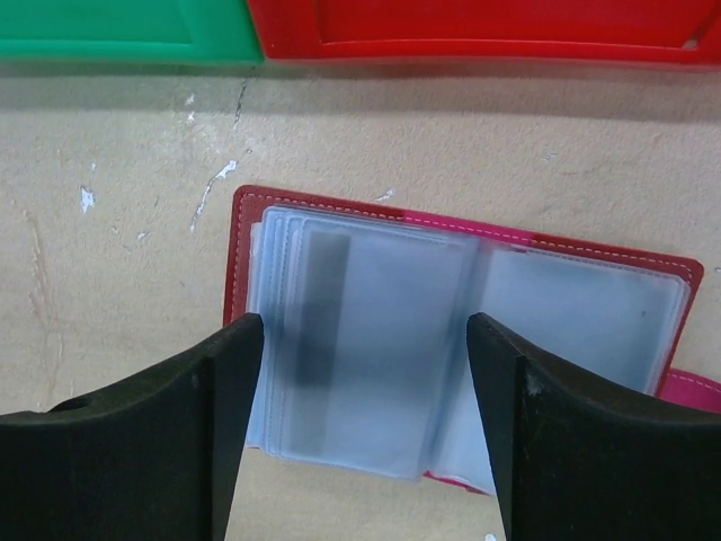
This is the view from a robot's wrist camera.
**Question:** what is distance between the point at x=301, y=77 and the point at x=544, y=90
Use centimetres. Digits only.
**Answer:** 7.8

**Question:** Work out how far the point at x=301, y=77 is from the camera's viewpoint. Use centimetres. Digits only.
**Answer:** 14.2

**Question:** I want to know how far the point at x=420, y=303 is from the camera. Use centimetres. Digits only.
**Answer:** 15.2

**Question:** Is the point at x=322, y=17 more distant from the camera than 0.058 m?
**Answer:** Yep.

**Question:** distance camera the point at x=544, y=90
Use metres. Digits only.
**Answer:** 0.138

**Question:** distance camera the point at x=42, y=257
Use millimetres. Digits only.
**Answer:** 166

